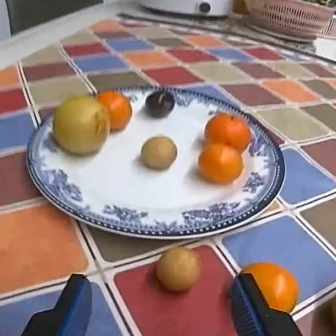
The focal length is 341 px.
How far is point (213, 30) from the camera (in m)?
0.687
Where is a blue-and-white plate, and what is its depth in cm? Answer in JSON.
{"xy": [150, 221], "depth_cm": 22.0}
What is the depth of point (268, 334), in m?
0.085
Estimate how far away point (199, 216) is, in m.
0.229
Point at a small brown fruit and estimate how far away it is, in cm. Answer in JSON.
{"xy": [159, 151], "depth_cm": 26.4}
